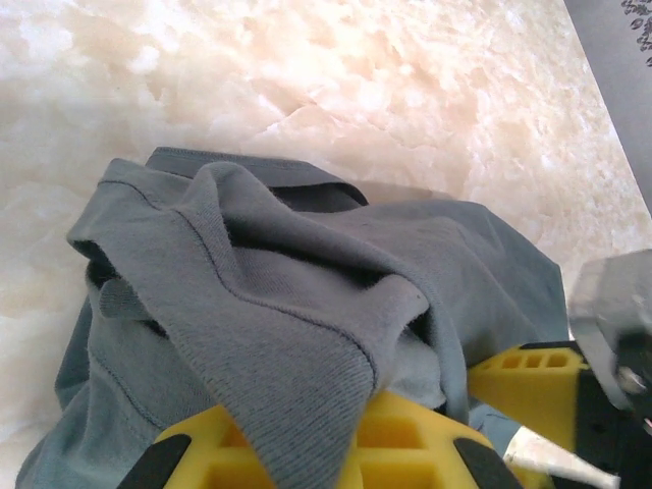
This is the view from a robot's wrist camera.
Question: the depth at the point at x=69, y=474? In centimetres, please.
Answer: 16.5 cm

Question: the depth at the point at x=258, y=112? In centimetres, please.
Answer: 30.1 cm

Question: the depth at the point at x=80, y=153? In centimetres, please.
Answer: 23.9 cm

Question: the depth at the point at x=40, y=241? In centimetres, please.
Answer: 21.8 cm

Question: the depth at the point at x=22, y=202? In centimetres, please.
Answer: 21.9 cm

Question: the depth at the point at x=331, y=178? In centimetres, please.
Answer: 29.2 cm

